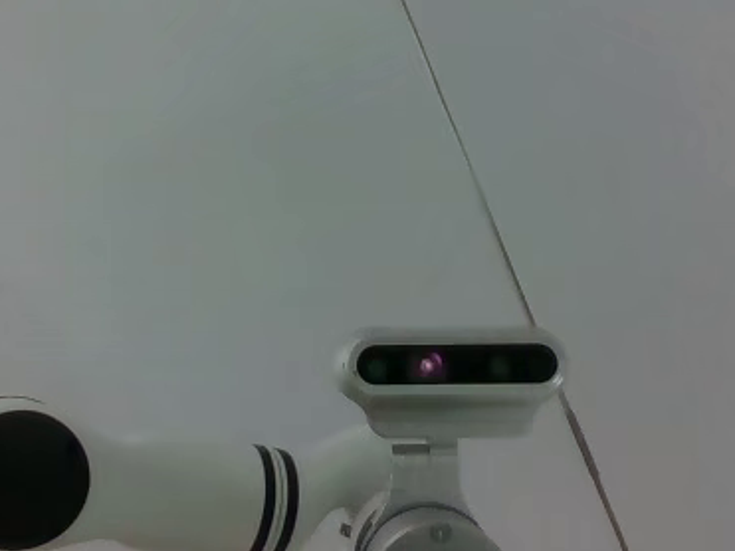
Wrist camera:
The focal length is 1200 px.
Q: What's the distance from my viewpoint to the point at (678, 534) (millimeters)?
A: 823 mm
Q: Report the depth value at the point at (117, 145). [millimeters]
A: 845 mm
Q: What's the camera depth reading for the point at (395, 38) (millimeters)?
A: 834 mm
